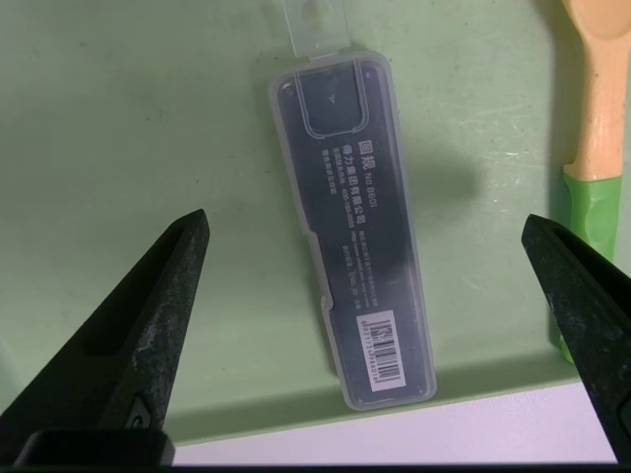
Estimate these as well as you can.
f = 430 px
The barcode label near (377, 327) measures 1.3 centimeters across.
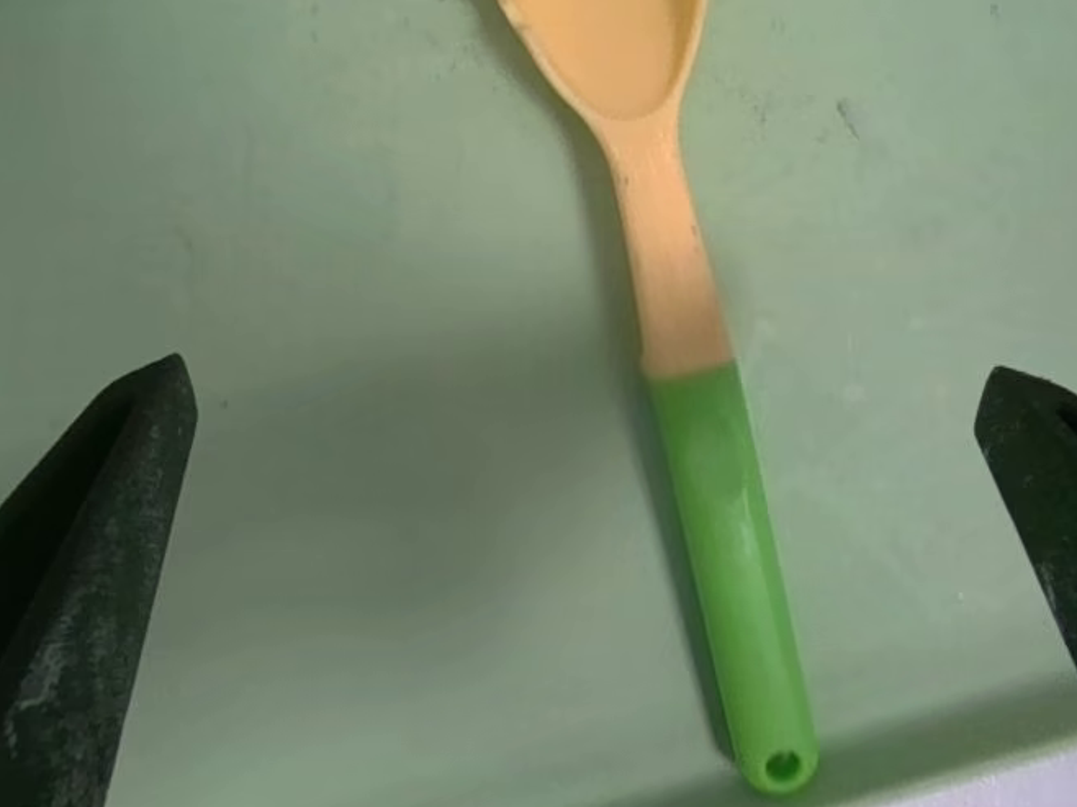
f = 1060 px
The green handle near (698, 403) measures 1.4 centimeters across.
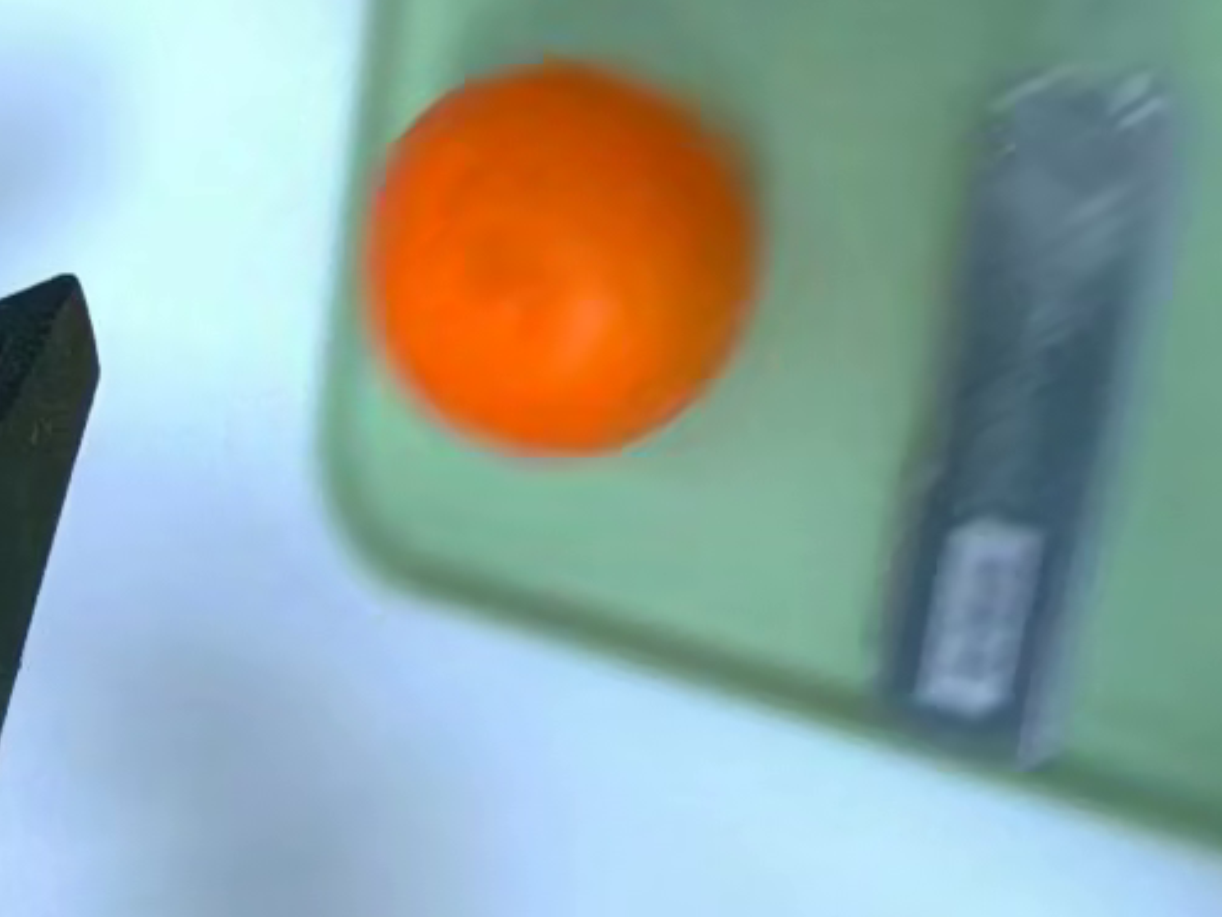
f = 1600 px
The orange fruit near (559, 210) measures 6.9 centimeters across.
